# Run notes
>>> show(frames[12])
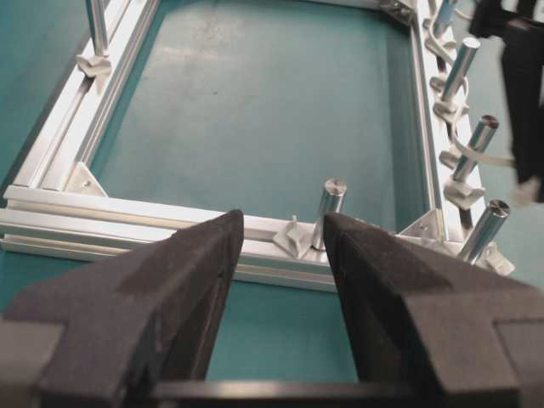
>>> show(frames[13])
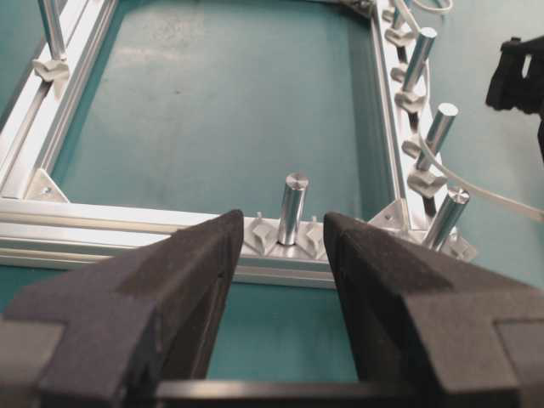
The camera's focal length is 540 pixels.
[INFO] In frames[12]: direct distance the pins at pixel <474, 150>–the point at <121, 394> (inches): 12.7
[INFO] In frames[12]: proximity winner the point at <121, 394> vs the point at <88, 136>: point at <121, 394>
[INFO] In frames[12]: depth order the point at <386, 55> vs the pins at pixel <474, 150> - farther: point at <386, 55>
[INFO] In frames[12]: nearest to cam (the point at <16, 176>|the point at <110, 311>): point at <110, 311>
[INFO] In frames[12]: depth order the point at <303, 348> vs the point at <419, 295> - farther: point at <303, 348>
